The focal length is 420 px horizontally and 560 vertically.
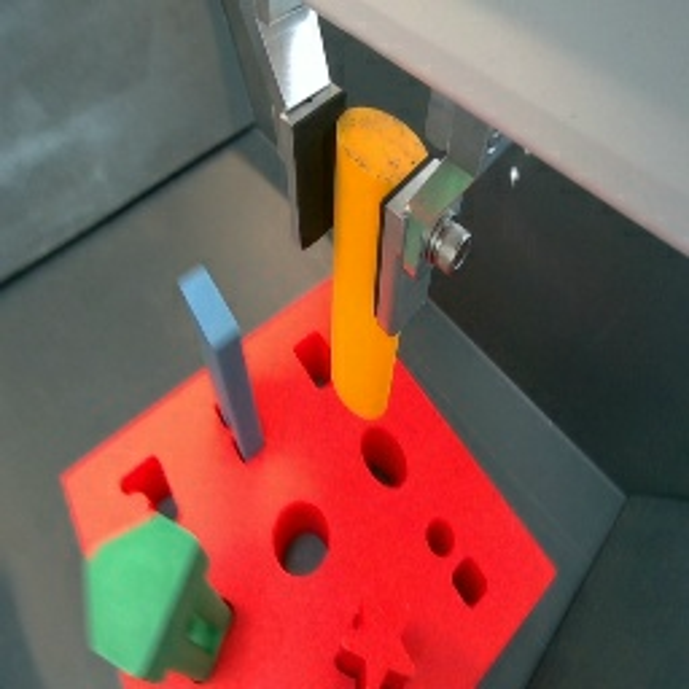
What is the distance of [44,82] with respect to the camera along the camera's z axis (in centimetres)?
42.7

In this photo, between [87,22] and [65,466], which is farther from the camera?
[87,22]

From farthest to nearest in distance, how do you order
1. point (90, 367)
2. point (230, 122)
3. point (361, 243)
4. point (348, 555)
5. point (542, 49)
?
point (230, 122), point (90, 367), point (348, 555), point (361, 243), point (542, 49)

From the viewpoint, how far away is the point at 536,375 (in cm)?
35.5

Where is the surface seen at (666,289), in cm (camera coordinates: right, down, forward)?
(20.9, -2.6, 26.4)

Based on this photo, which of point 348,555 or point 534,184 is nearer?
point 348,555

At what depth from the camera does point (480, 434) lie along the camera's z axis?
352 mm

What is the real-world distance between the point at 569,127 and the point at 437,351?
0.333 meters

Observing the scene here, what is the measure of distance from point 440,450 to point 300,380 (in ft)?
0.353

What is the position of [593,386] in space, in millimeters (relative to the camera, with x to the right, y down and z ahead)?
(198, 24, 321)

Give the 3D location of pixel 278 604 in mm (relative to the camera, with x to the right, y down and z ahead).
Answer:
(-35, 116, 248)

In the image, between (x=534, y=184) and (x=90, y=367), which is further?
(x=90, y=367)

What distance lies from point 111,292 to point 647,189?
447 mm

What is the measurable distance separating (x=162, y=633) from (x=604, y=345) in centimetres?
31.1

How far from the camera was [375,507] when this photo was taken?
0.274m

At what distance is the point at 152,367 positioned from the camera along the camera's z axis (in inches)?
14.88

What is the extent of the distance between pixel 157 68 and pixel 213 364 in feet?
1.234

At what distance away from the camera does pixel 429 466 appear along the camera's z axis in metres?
0.287

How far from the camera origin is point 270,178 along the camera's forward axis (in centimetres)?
49.3

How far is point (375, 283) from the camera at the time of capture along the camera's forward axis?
0.149 m

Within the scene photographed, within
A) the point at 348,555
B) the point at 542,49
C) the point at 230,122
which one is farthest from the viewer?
the point at 230,122

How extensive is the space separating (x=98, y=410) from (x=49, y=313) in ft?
0.353

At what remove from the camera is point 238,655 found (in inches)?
9.30
